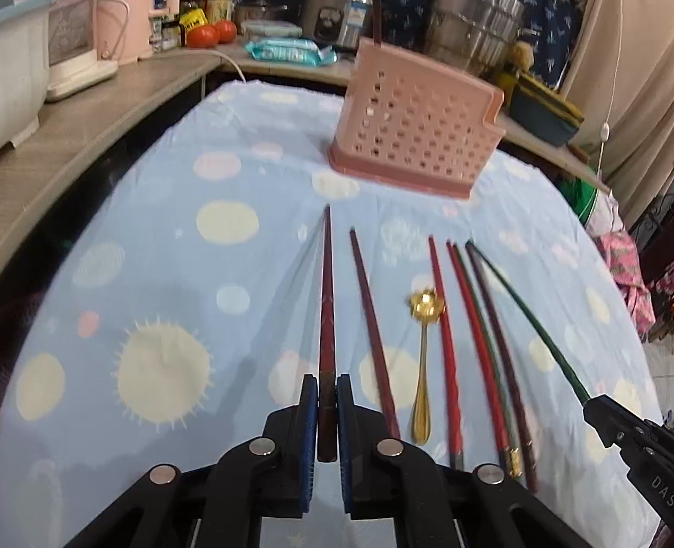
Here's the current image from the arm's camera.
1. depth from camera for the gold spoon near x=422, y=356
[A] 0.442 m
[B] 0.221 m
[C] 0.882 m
[B] 0.221 m
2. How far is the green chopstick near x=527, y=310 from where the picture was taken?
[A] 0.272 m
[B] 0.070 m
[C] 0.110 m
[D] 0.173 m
[A] 0.272 m
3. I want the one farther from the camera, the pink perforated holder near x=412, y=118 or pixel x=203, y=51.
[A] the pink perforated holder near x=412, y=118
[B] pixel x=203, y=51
[B] pixel x=203, y=51
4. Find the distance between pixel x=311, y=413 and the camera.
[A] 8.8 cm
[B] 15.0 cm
[A] 8.8 cm
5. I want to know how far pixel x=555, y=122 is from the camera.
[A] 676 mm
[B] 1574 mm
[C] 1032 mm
[A] 676 mm
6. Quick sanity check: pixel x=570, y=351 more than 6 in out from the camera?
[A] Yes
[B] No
[A] Yes
